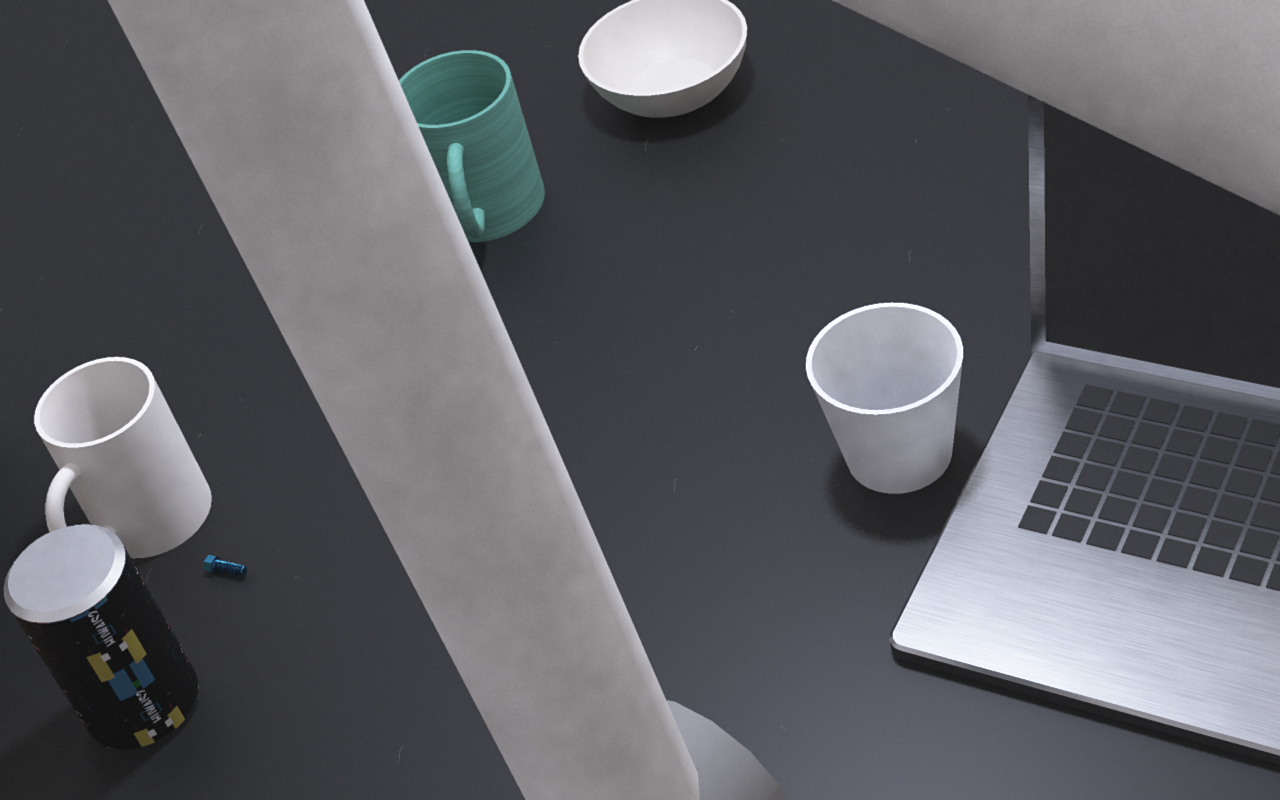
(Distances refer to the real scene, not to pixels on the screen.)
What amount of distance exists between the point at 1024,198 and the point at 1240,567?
13.19 inches

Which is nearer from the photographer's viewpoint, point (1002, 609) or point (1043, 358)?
point (1002, 609)

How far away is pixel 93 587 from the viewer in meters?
1.083

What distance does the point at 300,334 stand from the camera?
26.95 inches

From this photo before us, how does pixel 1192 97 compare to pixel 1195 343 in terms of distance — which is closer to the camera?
pixel 1192 97

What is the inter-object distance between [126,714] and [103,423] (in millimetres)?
214

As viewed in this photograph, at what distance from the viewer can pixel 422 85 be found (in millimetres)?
1402

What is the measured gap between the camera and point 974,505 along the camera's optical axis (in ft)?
3.777

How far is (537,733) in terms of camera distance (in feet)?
2.647

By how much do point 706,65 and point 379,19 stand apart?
0.937 ft

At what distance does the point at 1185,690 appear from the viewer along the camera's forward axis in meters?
1.042

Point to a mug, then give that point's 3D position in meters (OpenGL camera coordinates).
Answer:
[478, 145], at (-0.104, 0.164, -1.356)

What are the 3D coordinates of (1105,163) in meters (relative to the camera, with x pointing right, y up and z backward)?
(0.249, 0.126, -1.123)

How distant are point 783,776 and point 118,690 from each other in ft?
1.170

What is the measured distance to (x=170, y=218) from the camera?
1.495 m

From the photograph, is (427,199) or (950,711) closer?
(427,199)

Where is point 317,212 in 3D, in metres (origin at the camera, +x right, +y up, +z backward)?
(-0.099, 0.058, -0.646)

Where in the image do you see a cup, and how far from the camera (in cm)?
[886, 377], 120.5 cm

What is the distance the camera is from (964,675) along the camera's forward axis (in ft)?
3.557
